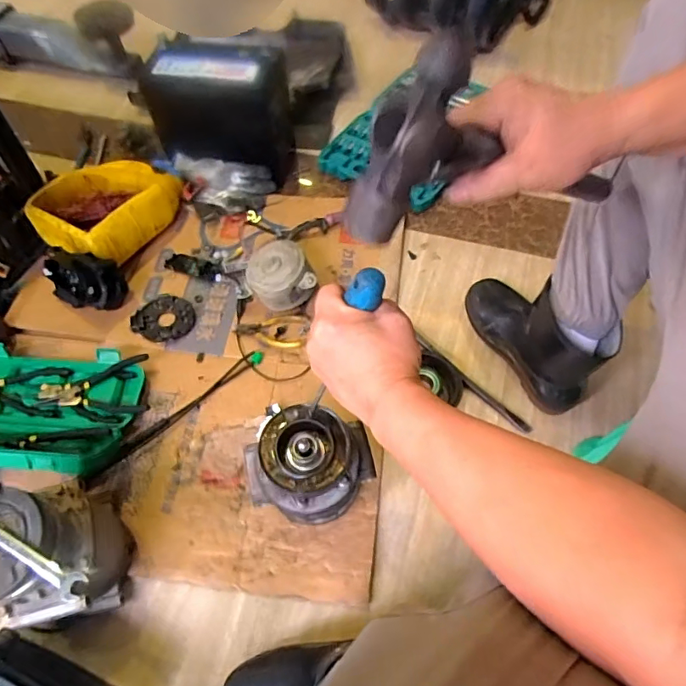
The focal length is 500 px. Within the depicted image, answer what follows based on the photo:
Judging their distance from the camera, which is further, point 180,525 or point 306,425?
point 180,525

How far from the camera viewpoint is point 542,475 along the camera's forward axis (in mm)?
271

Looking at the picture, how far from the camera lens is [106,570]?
1.833 feet

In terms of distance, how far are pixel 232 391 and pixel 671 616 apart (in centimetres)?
63.8

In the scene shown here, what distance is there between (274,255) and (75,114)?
0.761 m

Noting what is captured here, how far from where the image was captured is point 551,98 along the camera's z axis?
340 mm

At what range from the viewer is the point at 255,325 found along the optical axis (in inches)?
32.46

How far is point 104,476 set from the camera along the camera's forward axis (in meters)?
0.696

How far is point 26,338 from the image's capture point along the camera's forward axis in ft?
2.704

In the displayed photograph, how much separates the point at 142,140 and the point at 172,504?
0.807 meters

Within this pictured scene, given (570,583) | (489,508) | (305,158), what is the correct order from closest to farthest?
1. (570,583)
2. (489,508)
3. (305,158)

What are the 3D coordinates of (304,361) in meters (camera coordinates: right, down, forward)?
(-0.061, 0.030, 0.793)

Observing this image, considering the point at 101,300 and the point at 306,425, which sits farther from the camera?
the point at 101,300

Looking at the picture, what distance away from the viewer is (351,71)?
1248 mm

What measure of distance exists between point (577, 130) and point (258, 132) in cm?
80.6

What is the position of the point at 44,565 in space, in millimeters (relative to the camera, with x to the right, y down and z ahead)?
(-278, 208, 456)

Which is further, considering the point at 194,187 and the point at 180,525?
the point at 194,187

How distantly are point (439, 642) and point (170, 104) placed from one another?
0.948 m

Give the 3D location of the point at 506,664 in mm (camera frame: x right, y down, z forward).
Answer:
(75, 148, 223)

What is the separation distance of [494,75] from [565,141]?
3.735ft

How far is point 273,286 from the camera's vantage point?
796 millimetres

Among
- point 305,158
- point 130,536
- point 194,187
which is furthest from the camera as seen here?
point 305,158

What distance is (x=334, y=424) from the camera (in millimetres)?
534
